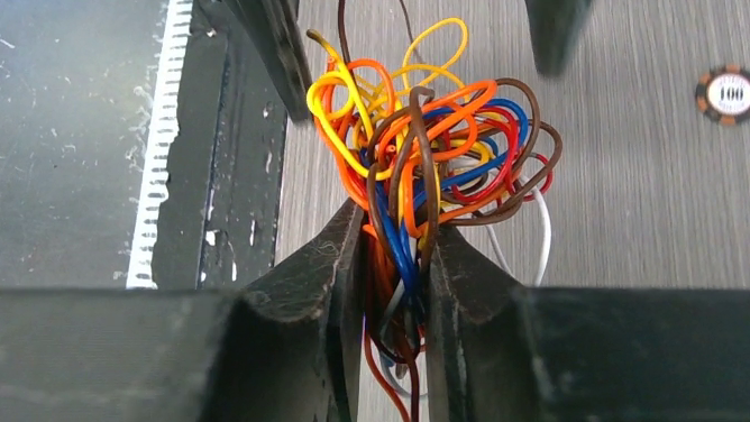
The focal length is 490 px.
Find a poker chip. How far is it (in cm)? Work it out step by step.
Pixel: (730, 88)
Endpoints: (720, 122), (740, 67)
Span in pixels = sqrt((740 - 720)**2 + (122 - 67)**2) = 59 px
Physical span ~ 4.0 cm
Depth = focal length * physical span / span in pixels = 490 * 4.0 / 59 = 33.2 cm
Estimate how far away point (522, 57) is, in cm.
35.7
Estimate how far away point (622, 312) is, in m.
0.034
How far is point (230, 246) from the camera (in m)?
0.379
